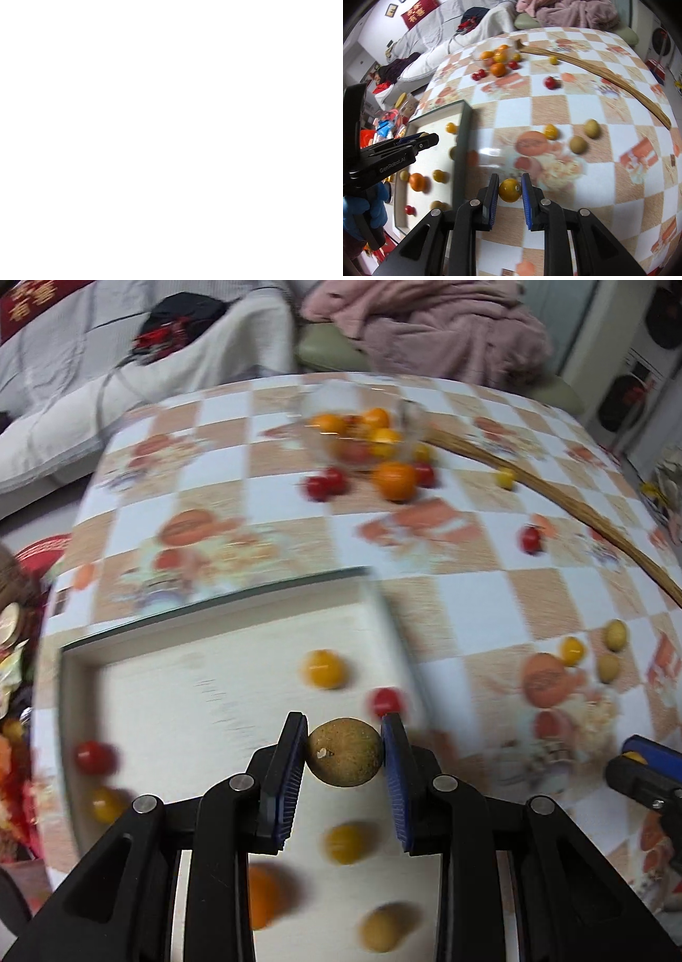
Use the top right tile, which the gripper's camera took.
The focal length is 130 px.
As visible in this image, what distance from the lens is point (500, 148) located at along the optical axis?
0.692ft

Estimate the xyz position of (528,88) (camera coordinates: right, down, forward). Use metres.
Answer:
(0.039, -0.112, 0.241)

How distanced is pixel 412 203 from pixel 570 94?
41.3 centimetres

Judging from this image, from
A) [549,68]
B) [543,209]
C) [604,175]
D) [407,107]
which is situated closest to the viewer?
[543,209]

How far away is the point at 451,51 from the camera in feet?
2.903

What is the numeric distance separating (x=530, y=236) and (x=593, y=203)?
100mm

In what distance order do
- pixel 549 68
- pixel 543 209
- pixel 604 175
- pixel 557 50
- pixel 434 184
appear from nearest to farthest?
pixel 543 209
pixel 604 175
pixel 434 184
pixel 549 68
pixel 557 50

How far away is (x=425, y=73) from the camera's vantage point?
1.089 meters

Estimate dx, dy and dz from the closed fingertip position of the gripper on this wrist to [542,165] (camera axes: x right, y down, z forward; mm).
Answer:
(46, -6, 52)

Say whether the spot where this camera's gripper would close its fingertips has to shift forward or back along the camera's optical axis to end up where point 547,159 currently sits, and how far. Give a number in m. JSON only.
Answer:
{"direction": "forward", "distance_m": 0.053}

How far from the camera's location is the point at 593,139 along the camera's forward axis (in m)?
0.170

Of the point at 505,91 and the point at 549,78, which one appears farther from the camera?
the point at 505,91

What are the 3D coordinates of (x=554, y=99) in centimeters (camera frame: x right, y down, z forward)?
(8.2, -8.1, 21.4)

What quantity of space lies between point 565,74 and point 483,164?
0.804 ft

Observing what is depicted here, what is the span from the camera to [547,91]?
0.740ft

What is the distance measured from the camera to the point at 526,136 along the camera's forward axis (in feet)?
0.672

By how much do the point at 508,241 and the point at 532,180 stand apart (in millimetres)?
101

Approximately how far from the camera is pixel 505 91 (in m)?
0.254

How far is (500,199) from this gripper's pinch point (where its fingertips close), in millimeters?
70

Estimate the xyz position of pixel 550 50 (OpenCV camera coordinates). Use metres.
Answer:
(0.111, -0.257, 0.275)

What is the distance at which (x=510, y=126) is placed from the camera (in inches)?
8.66

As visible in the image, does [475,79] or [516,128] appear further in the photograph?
[475,79]

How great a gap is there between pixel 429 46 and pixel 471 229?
2.132m

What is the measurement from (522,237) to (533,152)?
5.05 inches

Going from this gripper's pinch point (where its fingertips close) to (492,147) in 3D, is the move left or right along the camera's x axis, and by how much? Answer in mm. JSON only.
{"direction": "left", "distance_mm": 30}

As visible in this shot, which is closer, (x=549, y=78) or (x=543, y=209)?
(x=543, y=209)

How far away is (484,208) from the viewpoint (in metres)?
0.071
